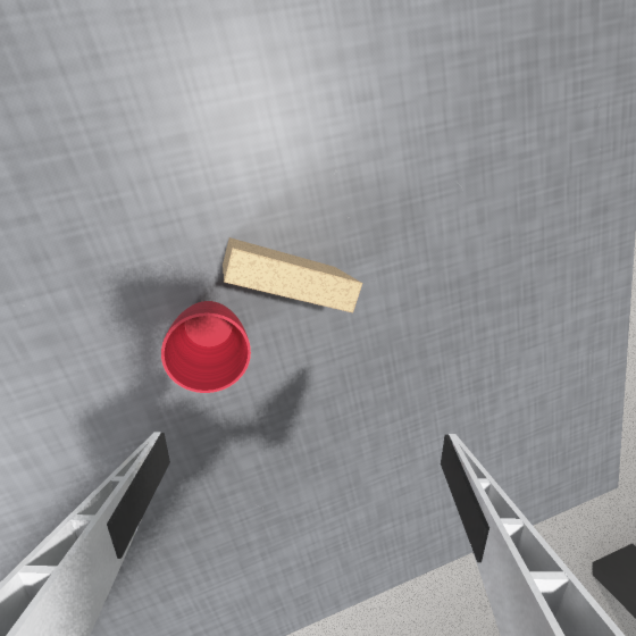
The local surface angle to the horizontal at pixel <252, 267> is 0°.
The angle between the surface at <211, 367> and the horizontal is 82°.
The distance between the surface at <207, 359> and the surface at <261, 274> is 8.6 cm.
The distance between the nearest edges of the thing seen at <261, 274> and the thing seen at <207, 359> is 1.9 cm.
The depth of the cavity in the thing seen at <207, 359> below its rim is 5.4 cm.
